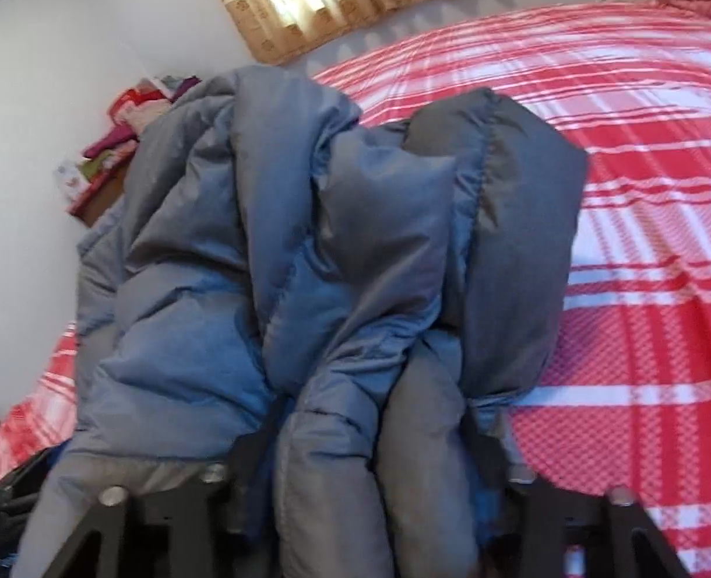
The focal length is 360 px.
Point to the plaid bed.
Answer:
[694, 211]

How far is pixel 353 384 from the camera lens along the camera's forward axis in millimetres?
98

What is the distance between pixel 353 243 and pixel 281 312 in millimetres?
31

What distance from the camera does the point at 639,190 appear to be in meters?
0.135

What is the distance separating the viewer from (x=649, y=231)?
11.8cm

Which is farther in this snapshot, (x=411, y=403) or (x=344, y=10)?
(x=344, y=10)

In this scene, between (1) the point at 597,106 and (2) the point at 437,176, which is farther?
(1) the point at 597,106

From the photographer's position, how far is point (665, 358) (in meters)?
0.084

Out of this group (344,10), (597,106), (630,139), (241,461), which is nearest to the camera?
(241,461)

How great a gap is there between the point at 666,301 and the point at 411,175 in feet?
0.340

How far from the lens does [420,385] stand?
0.098m

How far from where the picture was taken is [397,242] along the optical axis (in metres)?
0.100

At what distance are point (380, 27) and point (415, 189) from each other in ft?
6.767

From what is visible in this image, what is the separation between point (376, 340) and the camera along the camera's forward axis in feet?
0.333

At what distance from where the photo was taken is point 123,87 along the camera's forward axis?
1.913 metres

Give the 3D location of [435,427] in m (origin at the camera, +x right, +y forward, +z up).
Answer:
(0.021, 0.089, -0.036)

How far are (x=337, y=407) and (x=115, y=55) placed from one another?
10.059 feet

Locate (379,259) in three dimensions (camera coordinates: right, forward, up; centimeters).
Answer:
(0.7, 10.3, 0.8)
